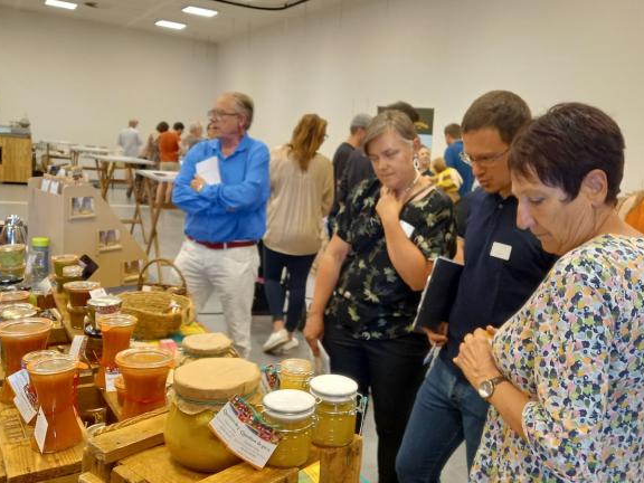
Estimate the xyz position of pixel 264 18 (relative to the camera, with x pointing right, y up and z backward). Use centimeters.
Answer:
(-104, 408, -1104)

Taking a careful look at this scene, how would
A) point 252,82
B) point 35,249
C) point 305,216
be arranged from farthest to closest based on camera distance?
point 252,82 → point 305,216 → point 35,249

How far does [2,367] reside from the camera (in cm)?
146

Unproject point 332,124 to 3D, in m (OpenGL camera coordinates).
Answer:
(0.17, 1.85, -9.48)

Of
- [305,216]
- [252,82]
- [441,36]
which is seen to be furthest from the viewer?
[252,82]

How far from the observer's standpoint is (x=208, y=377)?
36.1 inches

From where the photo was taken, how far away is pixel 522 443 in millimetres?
1025

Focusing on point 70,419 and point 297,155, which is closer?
point 70,419

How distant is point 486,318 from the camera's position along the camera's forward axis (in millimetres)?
1472

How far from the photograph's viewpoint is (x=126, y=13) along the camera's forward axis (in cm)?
1213

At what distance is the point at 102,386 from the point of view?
1393 millimetres

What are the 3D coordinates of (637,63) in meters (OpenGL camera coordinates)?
(2.47, 1.39, -4.53)

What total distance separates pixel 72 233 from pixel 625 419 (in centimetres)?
263

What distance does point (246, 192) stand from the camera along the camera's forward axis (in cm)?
277

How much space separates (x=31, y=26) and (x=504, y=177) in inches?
555

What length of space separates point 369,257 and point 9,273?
146 centimetres

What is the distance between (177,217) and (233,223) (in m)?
6.71

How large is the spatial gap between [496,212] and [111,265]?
2.17m

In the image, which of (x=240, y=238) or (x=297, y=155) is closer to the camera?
(x=240, y=238)

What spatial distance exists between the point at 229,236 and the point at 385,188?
47.7 inches

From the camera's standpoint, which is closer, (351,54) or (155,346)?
(155,346)

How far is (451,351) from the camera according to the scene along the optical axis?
157 centimetres

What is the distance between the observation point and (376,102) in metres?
8.41
